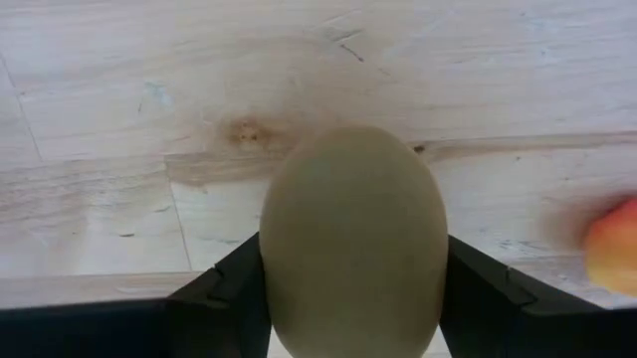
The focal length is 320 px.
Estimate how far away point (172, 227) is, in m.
0.118
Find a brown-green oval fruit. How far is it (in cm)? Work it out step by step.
Position in the image: (350, 239)
Opposite edges: (260, 242), (447, 242)
Size in the image = 447 - 260 = 187 px
Real size ≈ 4.3 cm
Depth = focal length × real size / size in the image = 320 × 4.3 / 187 = 7.4 cm
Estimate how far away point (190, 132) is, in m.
0.105
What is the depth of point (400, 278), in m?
0.068
